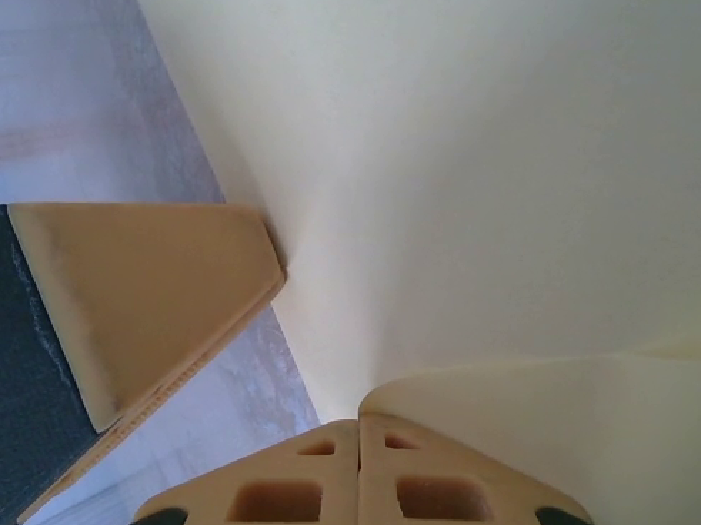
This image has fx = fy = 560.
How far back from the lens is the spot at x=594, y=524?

62 mm

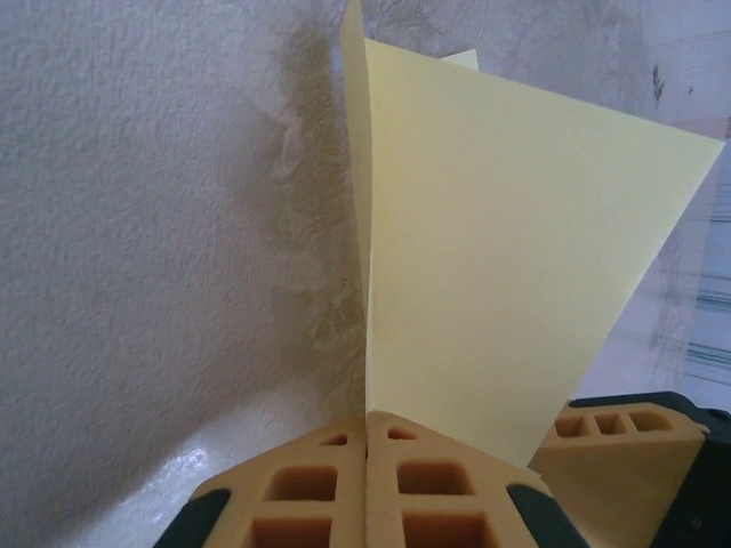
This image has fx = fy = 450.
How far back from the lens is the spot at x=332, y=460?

72 mm

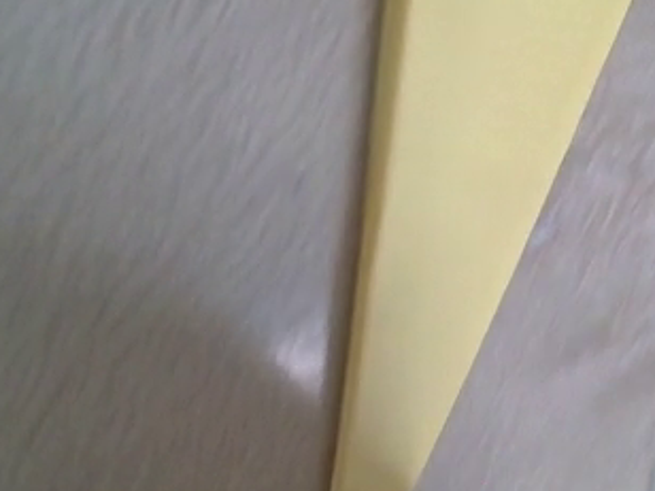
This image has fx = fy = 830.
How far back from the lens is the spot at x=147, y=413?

72 mm

